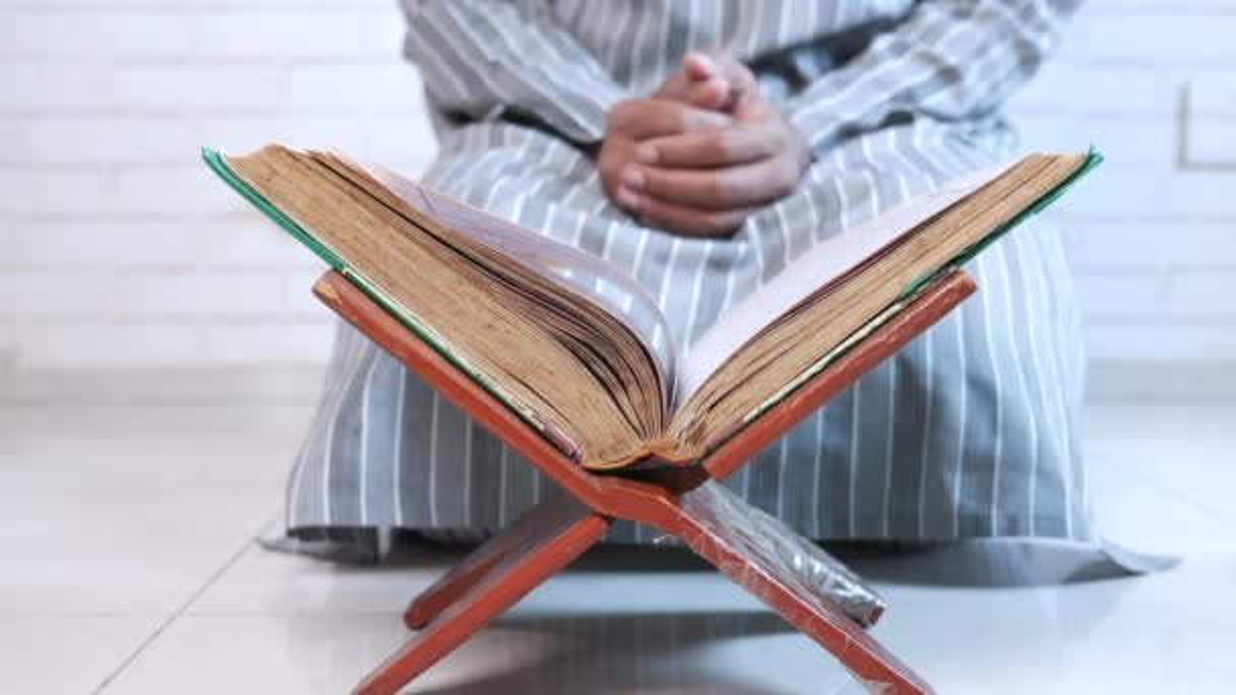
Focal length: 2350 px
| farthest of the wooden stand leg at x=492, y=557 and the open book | wooden stand leg |
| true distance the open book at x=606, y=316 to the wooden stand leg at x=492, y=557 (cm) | 18 |
